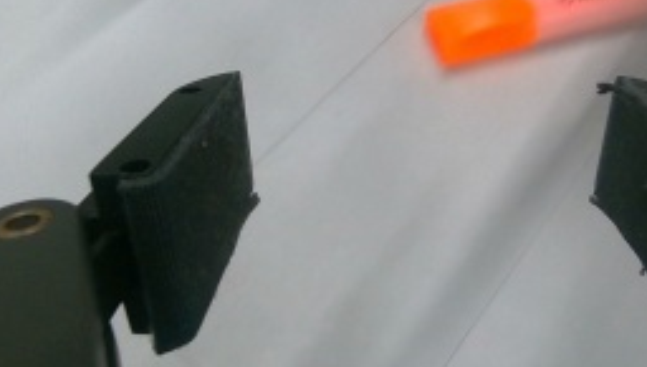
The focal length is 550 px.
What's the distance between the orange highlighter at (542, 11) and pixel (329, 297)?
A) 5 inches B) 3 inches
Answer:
A
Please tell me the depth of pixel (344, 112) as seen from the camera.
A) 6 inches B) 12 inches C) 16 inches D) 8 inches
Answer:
D
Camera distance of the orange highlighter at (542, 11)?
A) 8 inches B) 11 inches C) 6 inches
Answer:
A
